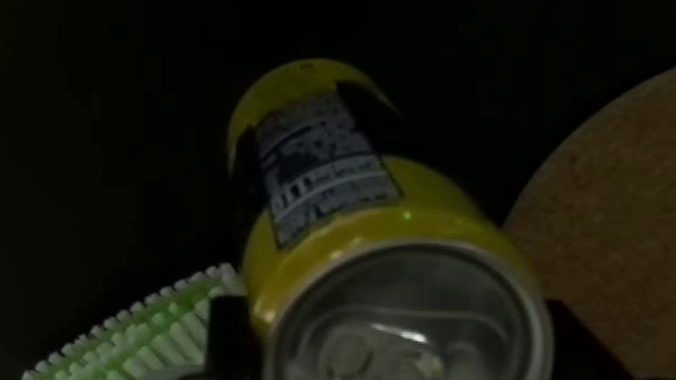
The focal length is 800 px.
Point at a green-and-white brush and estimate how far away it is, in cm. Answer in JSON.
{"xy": [146, 341], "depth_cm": 27.1}
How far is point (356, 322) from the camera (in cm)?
14.7
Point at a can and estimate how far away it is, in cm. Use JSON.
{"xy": [393, 297], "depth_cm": 14.6}
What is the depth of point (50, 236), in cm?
28.4
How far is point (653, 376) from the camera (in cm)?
30.9
